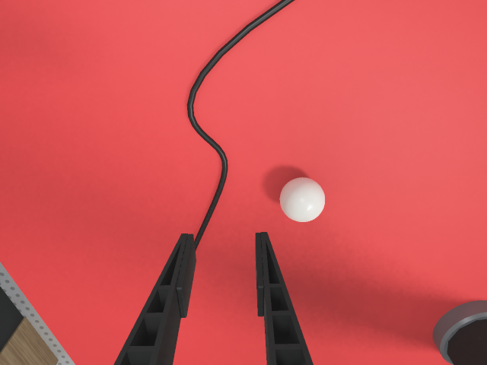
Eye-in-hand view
Operator: closest to fingertips? the point at (334, 184) / the ball
a) the point at (334, 184) b) the ball
Robot: b
Operator: How much reach is still needed along the approach axis to get level with the point at (231, 242)?
a) 17 cm b) 37 cm c) 8 cm
Robot: a
Operator: How far forward, along the gripper's axis, is the point at (423, 121) from the tips of the jaws?
a) 52 cm b) 31 cm c) 18 cm
Robot: c
Operator: For alignment with the point at (423, 121), what lateral step should the arm take?
a) left 16 cm b) right 16 cm
Robot: b
